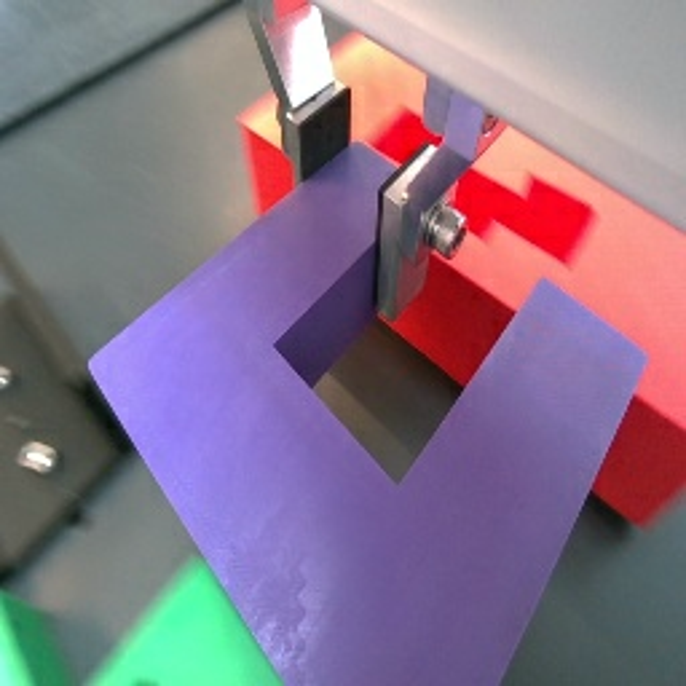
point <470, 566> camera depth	9cm
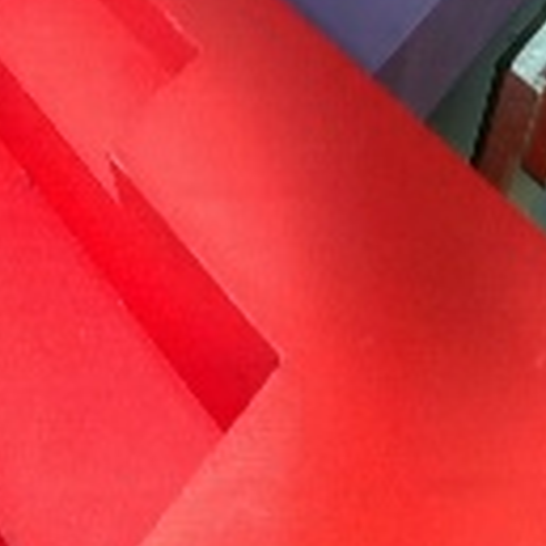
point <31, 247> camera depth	13cm
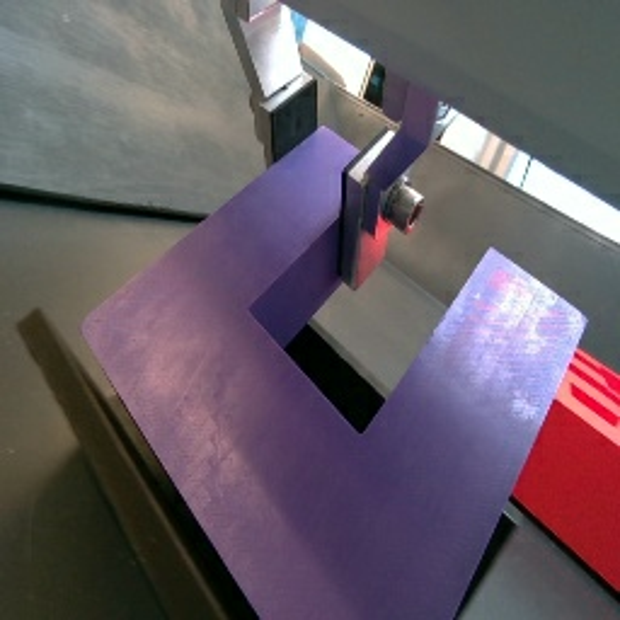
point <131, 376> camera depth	10cm
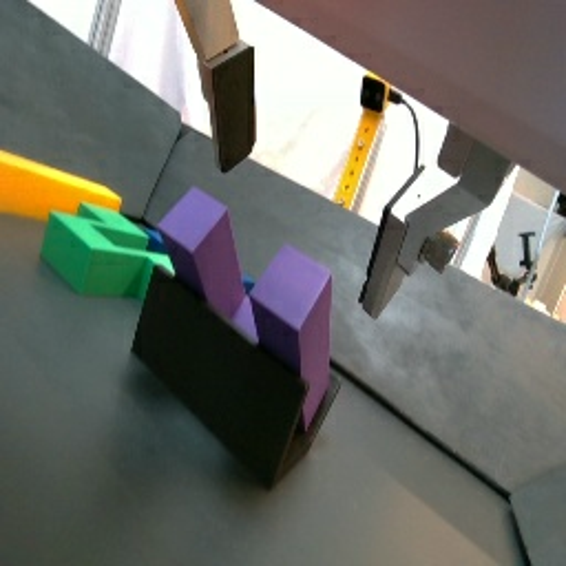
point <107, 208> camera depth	41cm
